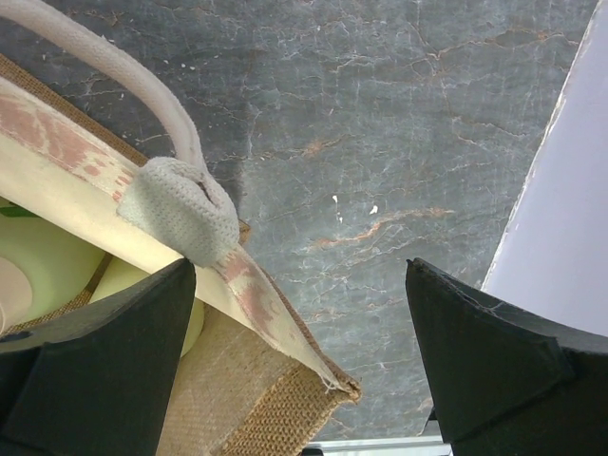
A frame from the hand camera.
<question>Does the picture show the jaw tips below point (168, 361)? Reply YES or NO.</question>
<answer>NO</answer>
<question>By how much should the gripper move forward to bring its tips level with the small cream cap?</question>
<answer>0.5 inches</answer>
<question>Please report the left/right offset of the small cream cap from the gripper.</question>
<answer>left: 5.6 inches</answer>
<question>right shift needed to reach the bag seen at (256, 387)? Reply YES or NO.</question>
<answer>NO</answer>
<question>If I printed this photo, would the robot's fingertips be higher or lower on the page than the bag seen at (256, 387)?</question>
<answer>higher</answer>
